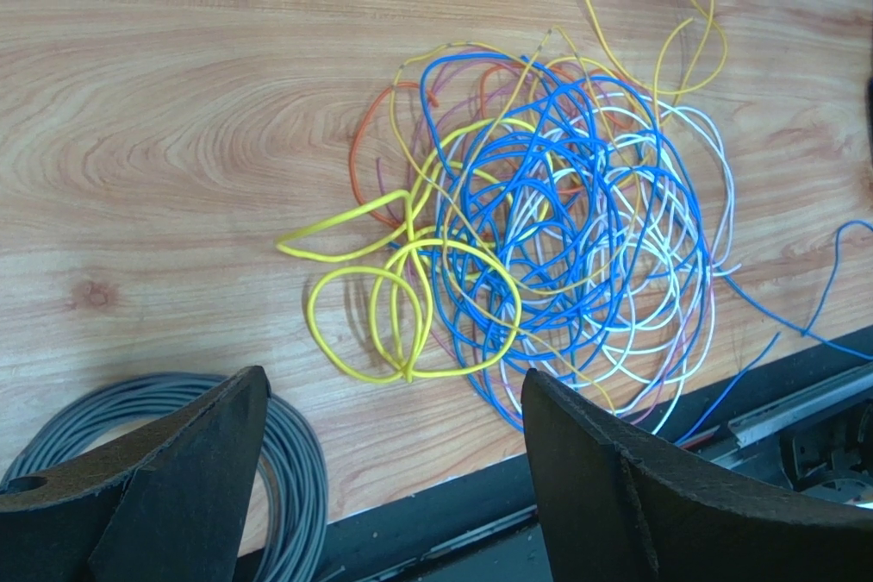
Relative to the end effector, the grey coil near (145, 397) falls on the left.
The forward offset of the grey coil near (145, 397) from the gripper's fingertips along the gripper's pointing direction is 1.1in.
